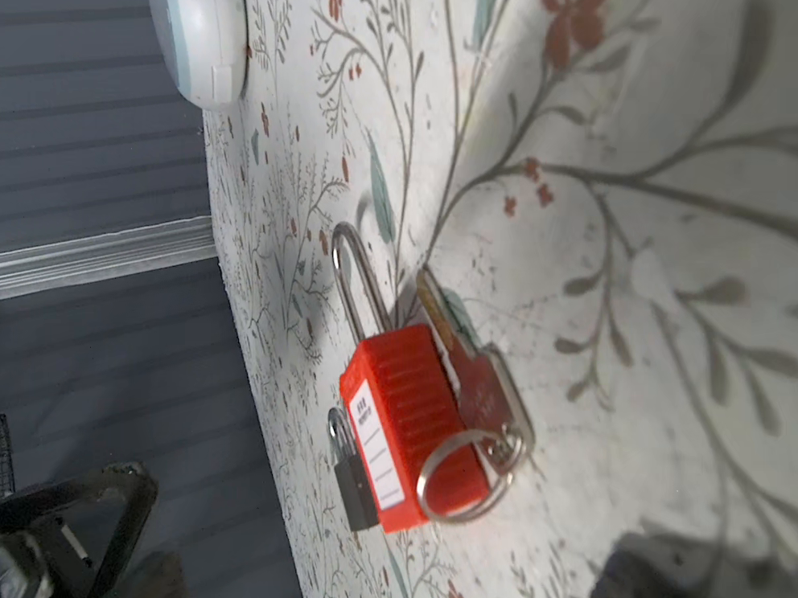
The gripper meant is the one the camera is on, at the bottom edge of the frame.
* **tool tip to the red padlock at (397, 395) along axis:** 1.9 in
